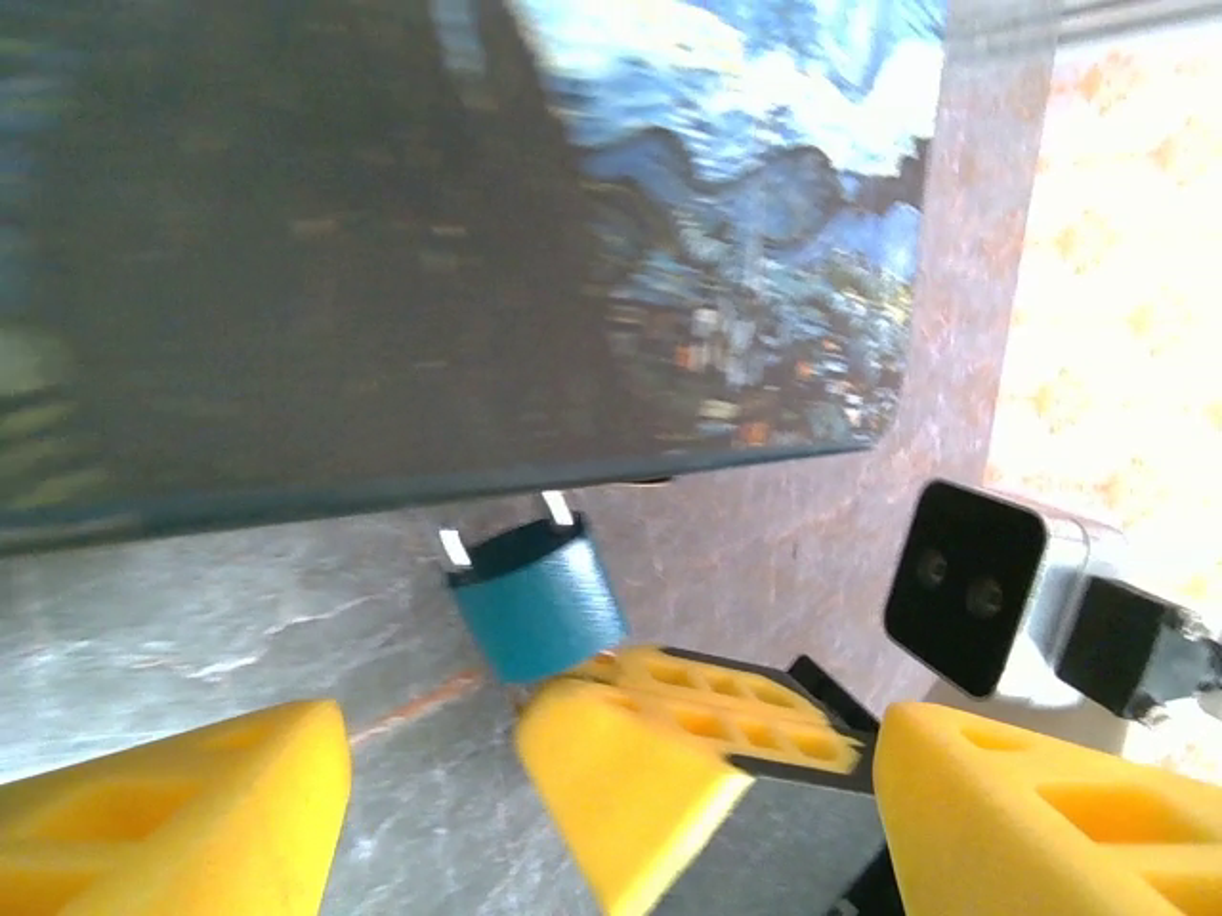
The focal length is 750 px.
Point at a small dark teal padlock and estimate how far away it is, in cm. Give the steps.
Position in the image: (541, 611)
Edge pixels: (462, 617), (600, 561)
Size in pixels = √((600 - 462)² + (617 - 561)²) = 149 px
Real size ≈ 2.4 cm
Depth = focal length × real size / size in pixels = 750 × 2.4 / 149 = 12.1 cm
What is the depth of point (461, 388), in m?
0.065
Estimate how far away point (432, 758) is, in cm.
16.9
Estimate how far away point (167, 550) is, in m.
0.118
